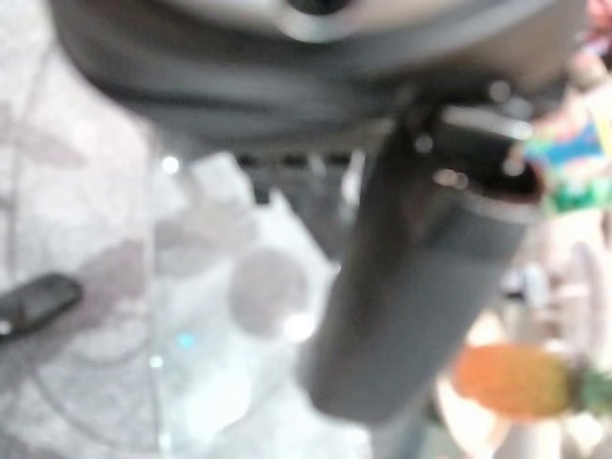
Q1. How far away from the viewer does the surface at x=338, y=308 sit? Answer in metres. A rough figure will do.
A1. 0.08 metres, roughly.

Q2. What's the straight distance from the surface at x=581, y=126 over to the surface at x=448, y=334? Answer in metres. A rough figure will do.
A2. It's about 0.54 metres.

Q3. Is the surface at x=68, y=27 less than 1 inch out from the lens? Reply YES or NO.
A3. NO

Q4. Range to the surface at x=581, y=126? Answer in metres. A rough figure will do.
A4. 0.42 metres, roughly.

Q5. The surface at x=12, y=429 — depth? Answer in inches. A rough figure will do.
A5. Around 14 inches.

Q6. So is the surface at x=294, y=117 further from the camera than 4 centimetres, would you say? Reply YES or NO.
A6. YES

